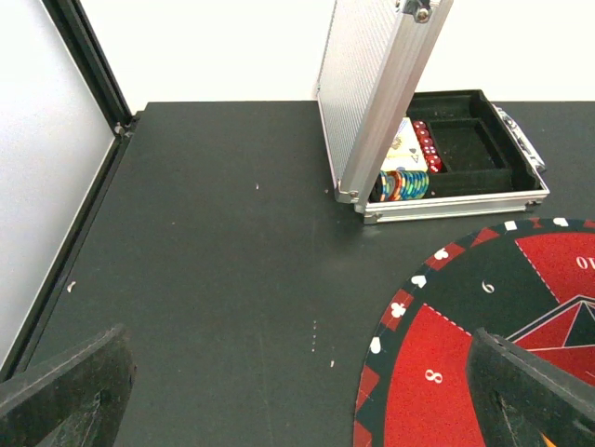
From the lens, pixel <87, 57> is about 486 mm away.
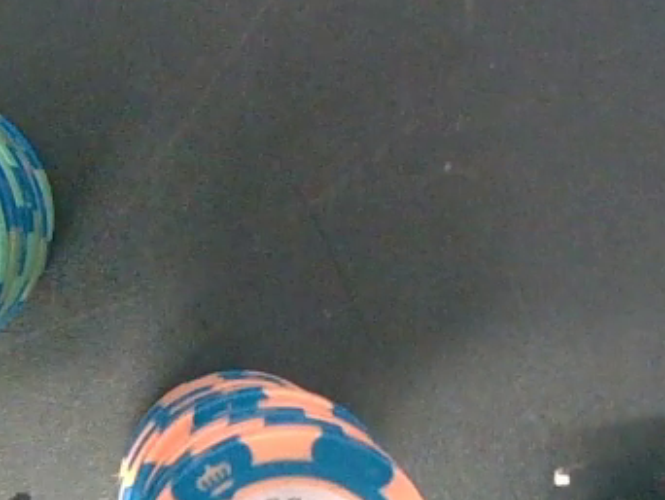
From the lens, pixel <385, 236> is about 130 mm away.
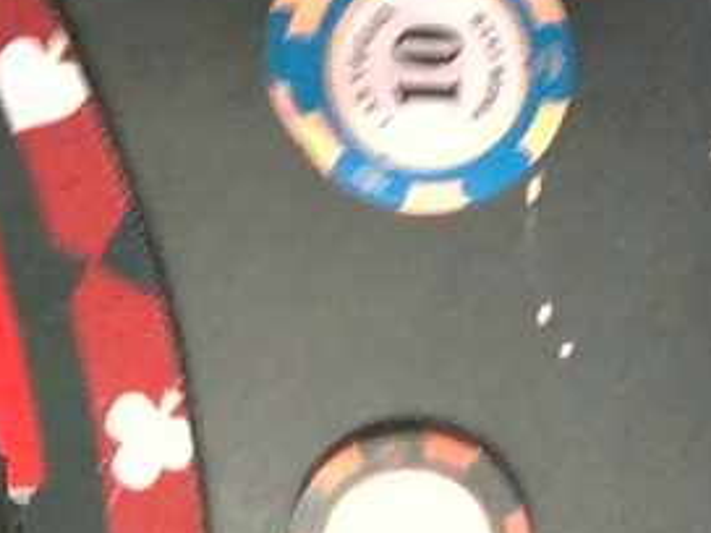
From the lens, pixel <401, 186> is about 142 mm away.
